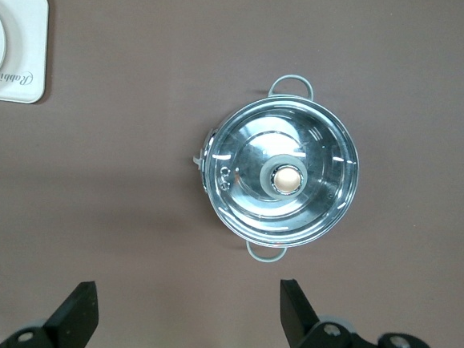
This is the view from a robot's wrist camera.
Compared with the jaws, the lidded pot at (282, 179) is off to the right.
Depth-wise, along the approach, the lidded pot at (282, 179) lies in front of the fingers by 27.5 cm.
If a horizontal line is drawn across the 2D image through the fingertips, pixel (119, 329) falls below it.
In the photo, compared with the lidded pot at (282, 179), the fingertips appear lower.
